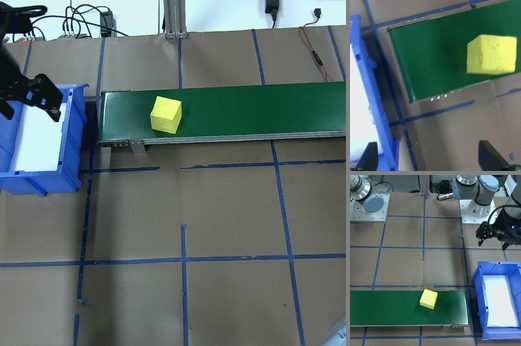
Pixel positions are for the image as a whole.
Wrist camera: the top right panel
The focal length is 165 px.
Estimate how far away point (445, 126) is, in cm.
39.4
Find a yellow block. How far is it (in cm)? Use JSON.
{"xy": [491, 54], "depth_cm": 27.4}
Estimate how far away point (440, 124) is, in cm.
39.3
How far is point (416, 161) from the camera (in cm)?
39.4
